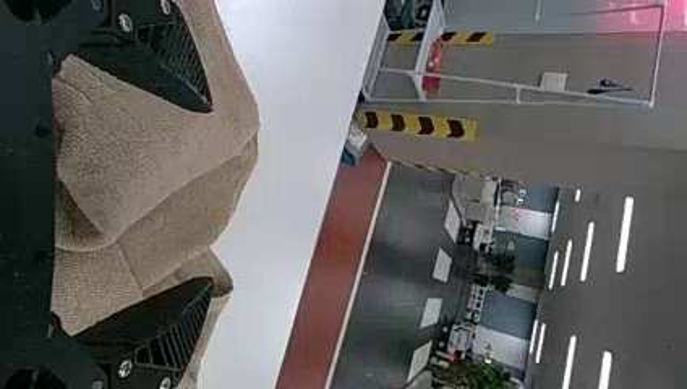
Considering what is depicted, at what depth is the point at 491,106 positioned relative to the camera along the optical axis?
2.087 meters

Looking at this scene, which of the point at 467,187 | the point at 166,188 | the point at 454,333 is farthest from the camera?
the point at 454,333

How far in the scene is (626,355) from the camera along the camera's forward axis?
14.565 ft

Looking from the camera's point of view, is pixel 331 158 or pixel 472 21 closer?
pixel 331 158

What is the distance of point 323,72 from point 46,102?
0.453m

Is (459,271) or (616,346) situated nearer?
(616,346)

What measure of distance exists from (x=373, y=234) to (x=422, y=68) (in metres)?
1.765

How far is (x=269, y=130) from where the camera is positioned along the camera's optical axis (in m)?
0.447

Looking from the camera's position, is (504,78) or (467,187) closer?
(504,78)

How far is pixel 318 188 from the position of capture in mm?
570

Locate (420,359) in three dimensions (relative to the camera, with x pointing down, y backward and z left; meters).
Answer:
(3.200, -6.749, -1.381)

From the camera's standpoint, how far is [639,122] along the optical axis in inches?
69.66

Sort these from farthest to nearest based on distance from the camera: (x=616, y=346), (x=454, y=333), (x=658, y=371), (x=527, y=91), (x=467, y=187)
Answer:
1. (x=454, y=333)
2. (x=467, y=187)
3. (x=616, y=346)
4. (x=658, y=371)
5. (x=527, y=91)

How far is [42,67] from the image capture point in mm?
106

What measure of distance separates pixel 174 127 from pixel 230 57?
10.9cm

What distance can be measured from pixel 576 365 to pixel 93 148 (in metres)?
8.356

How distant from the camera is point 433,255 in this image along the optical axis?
6107 millimetres

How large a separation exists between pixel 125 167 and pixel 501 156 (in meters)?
2.373

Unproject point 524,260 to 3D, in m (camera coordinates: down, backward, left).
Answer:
(2.433, -12.684, -6.353)

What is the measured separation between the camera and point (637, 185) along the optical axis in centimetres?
215.2

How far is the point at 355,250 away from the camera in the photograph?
9.815 ft

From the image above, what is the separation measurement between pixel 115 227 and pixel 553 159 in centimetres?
238.4

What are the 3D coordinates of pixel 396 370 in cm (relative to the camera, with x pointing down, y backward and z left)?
(261.6, -516.3, -69.8)
